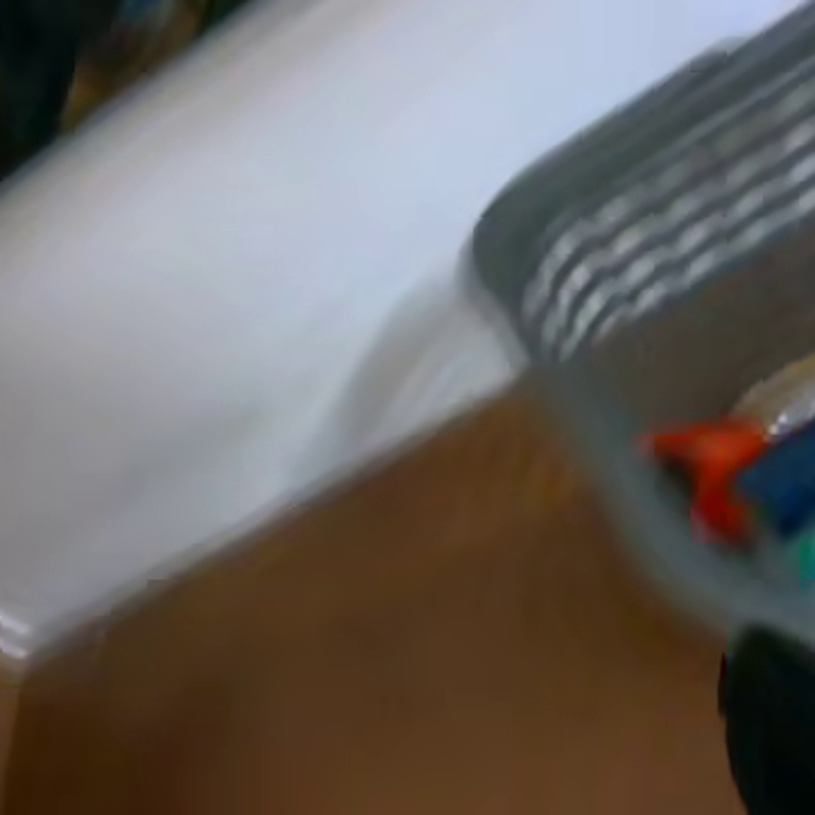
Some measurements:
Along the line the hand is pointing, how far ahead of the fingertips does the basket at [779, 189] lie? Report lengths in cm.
37.1 centimeters.
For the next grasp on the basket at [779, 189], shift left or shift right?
Right.
